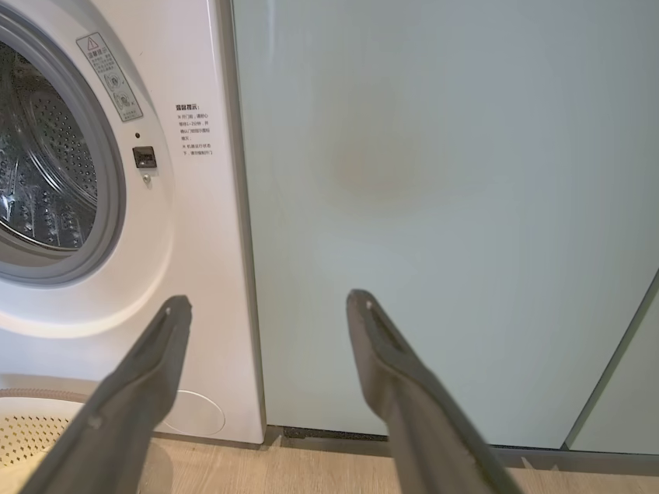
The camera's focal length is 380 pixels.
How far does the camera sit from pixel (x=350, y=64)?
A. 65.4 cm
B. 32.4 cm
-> B
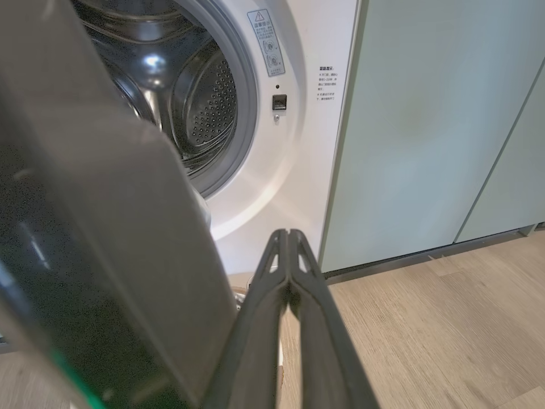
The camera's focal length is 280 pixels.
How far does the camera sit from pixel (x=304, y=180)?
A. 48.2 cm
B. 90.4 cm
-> A
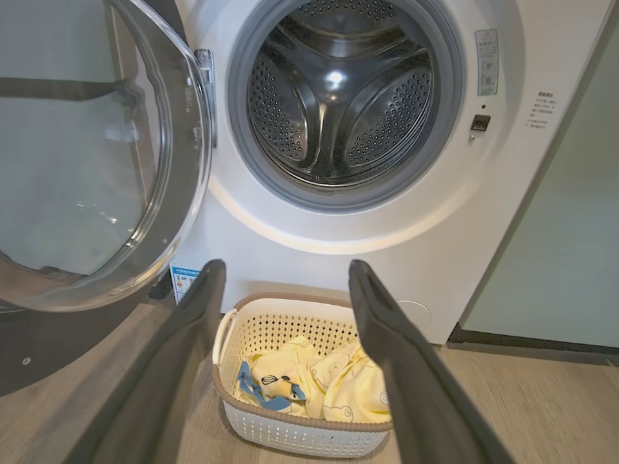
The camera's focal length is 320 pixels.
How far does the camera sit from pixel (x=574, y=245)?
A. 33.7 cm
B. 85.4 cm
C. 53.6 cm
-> C
